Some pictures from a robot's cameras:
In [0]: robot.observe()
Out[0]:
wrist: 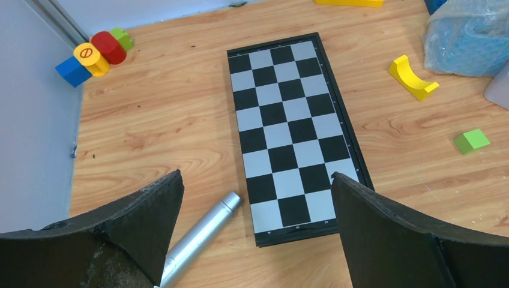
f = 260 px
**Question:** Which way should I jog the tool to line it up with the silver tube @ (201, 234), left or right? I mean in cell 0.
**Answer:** Confirmed: left.

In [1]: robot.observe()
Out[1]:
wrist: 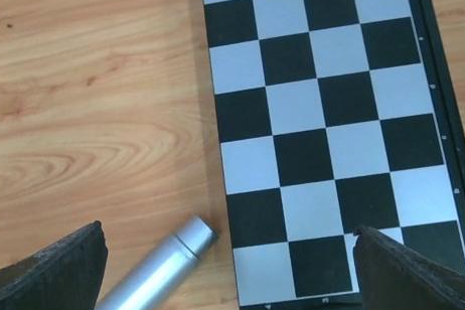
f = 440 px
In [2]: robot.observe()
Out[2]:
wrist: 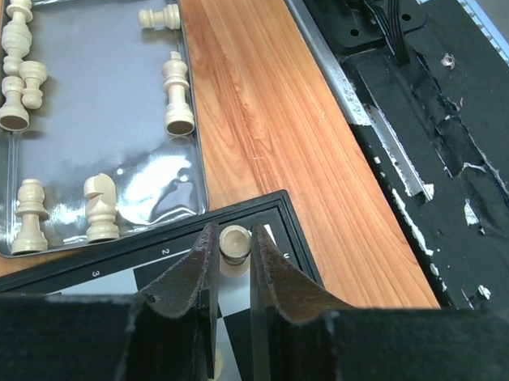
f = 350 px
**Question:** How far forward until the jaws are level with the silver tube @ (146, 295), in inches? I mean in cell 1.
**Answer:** About 1.7 in.

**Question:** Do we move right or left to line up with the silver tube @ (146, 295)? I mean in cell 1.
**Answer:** I'd say left.

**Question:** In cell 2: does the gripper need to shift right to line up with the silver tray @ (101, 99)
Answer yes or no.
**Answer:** no

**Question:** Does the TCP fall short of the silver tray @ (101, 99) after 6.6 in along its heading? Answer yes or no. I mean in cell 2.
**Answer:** no

